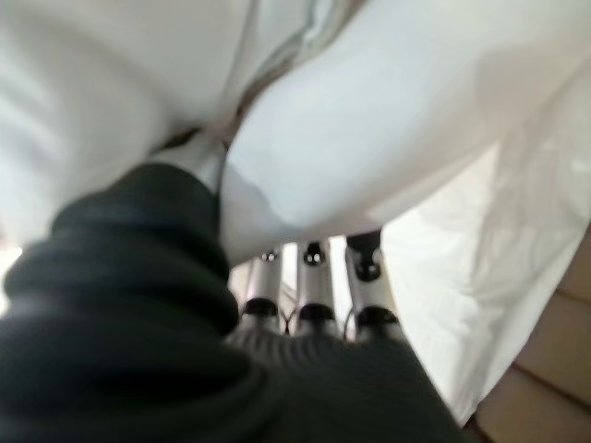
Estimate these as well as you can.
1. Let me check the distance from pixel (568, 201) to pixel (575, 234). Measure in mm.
About 50mm, straight-line.
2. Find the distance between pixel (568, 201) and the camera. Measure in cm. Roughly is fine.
31cm.
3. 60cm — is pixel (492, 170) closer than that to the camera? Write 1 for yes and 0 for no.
1
